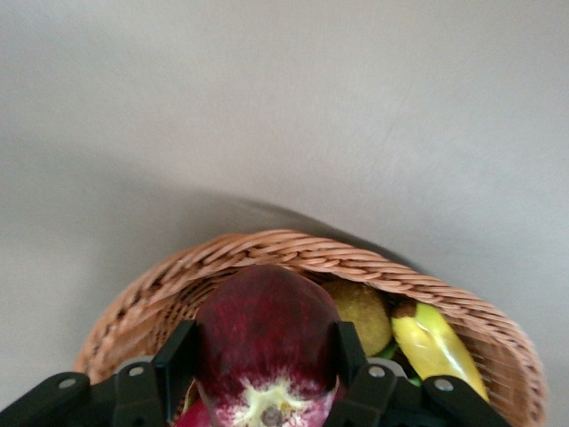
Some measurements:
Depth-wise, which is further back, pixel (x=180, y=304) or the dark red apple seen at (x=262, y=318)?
pixel (x=180, y=304)
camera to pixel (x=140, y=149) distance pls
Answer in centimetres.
22.7 centimetres
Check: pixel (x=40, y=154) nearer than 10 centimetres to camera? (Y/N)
N
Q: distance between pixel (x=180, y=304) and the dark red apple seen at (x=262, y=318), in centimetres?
11.7 centimetres
